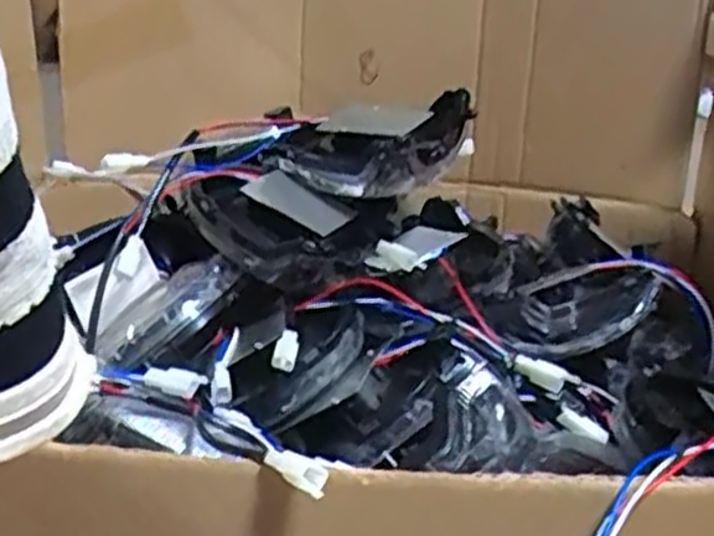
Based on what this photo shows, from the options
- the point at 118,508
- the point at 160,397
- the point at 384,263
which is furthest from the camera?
the point at 384,263

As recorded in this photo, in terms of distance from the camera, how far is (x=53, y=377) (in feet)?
0.900

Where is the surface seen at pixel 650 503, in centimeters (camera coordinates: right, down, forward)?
(13.0, 10.4, 40.5)

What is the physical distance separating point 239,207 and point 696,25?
1.496ft

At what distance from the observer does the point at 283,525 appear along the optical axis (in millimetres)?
398

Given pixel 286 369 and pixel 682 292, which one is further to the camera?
pixel 682 292

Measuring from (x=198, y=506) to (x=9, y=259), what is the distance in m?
0.189

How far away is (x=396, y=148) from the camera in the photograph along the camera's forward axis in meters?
0.613

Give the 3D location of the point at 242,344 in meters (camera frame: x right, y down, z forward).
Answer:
(-0.078, 0.052, 0.614)

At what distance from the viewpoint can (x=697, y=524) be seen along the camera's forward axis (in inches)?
16.13

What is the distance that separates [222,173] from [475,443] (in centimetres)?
31.9

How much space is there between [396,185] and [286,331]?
0.137 meters

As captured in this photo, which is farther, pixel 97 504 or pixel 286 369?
pixel 286 369

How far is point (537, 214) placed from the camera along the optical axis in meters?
0.856

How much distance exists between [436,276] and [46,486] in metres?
0.328

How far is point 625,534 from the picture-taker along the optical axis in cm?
41.8

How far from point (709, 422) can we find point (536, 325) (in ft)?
0.437

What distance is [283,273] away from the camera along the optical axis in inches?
23.69

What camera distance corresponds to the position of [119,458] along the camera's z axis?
403 millimetres

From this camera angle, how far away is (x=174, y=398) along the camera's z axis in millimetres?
503

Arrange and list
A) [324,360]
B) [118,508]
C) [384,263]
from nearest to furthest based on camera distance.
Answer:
[118,508] < [324,360] < [384,263]

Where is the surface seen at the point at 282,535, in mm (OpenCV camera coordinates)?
(-33, 118, 400)

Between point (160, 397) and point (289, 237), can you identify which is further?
point (289, 237)
